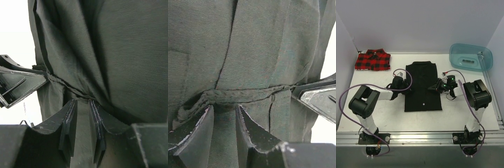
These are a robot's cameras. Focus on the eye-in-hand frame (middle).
Estimate the straight-line distance from the gripper tips to the black fabric at (267, 31).
A. 4.1 centimetres B. 7.7 centimetres
B
